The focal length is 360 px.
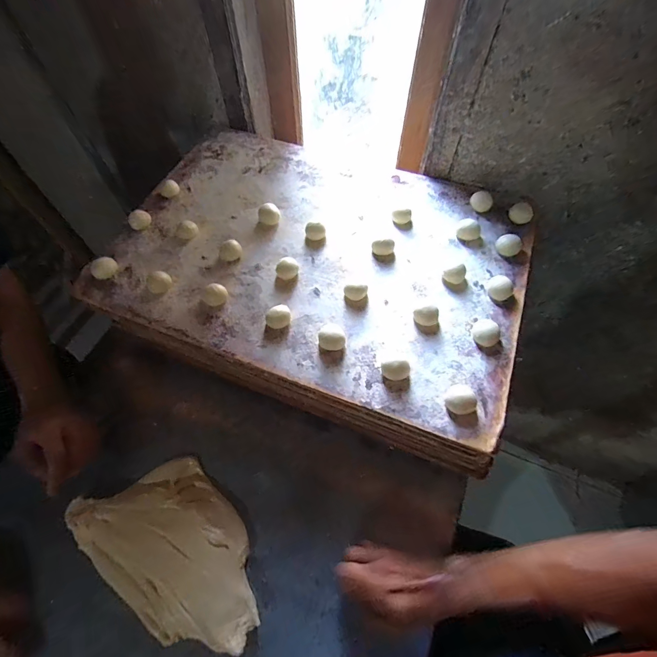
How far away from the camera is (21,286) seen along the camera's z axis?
57.1 cm

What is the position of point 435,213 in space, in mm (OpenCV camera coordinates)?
(175, -189, 587)

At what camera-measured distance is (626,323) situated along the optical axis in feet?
2.674

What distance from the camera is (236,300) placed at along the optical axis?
50.4 cm

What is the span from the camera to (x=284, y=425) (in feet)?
1.776

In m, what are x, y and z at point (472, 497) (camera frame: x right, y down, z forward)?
(0.580, 0.677, 1.441)

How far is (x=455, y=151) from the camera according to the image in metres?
0.582

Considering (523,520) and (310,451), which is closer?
(310,451)

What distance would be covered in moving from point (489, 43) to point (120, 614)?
85.0 centimetres

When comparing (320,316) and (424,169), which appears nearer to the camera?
(320,316)

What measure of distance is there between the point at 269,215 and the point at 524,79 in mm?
395

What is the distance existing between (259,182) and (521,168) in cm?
42.8

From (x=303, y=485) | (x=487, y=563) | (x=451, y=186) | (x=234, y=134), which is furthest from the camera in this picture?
(x=234, y=134)

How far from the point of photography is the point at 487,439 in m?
0.405

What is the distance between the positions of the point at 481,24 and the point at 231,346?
515 millimetres

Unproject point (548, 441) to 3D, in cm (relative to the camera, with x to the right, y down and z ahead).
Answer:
(80.5, 41.5, 131.3)

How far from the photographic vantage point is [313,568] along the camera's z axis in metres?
0.459

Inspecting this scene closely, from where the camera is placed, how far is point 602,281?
68.3 cm

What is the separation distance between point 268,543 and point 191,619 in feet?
0.365

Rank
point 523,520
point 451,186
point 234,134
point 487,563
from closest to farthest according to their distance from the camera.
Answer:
point 487,563
point 451,186
point 234,134
point 523,520

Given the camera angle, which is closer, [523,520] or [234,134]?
[234,134]

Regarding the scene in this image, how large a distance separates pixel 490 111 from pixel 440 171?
116mm

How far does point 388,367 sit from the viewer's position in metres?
0.431
